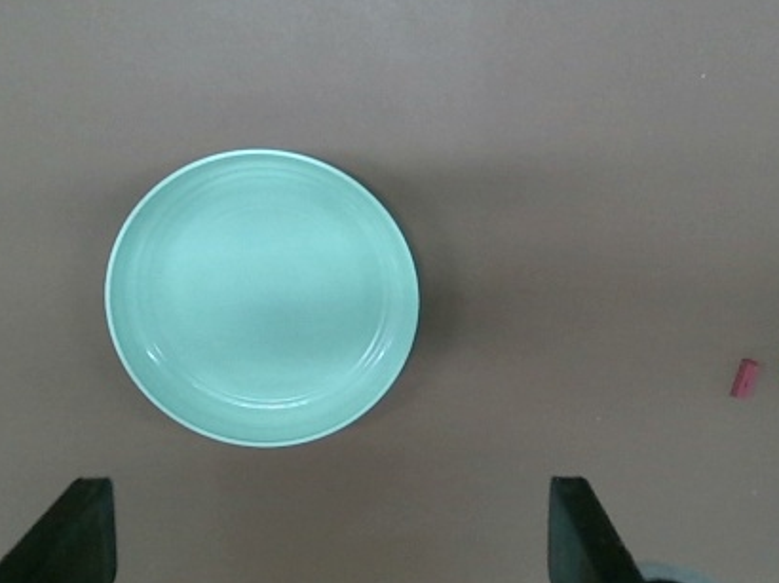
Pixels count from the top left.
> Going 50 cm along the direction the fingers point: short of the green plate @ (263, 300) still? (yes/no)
No
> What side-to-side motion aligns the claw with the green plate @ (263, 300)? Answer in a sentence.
The sideways correction needed to align the end effector with the green plate @ (263, 300) is 6.8 cm to the left.
